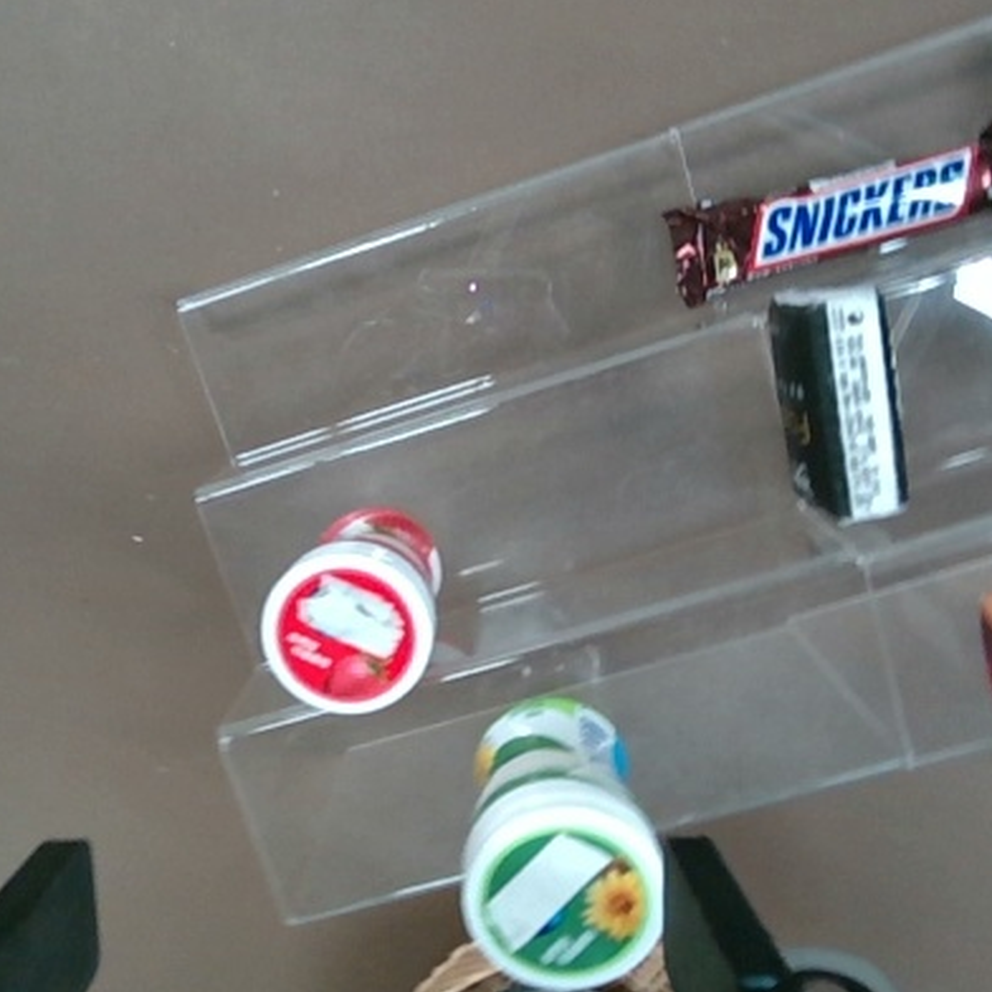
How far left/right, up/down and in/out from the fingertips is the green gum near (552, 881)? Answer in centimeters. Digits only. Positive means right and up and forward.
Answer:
3.8, -5.6, 9.4
